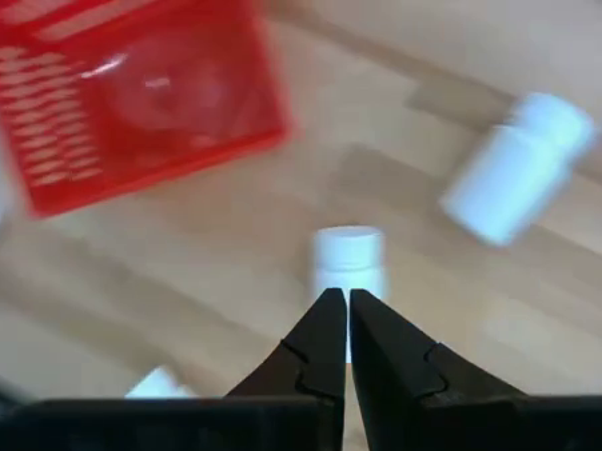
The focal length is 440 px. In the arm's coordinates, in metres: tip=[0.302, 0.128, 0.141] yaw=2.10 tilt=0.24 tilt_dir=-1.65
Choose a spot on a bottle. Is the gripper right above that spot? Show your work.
Bottle: at (347, 267)
Where the gripper would land: (382, 212)
Error right in the image: about -0.015 m
Error up in the image: about -0.024 m
Image right, in the arm's axes = (cos(yaw), sin(yaw)) = (cos(2.10), sin(2.10)) = (-0.505, 0.863)
Image up, in the arm's axes = (-sin(yaw), cos(yaw)) = (-0.863, -0.505)
Move = error right * image right + error up * image up = -0.015 * (-0.505, 0.863) + (-0.024) * (-0.863, -0.505) = (0.028, -0.001) m
Target = tip + move = (0.302, 0.128) + (0.028, -0.001) = (0.330, 0.127) m
Distance to move = sqrt(0.028^2 + (-0.001)^2) = 0.028 m
Lined up (within 0.02 m)? 0.028 >= 0.02, so no
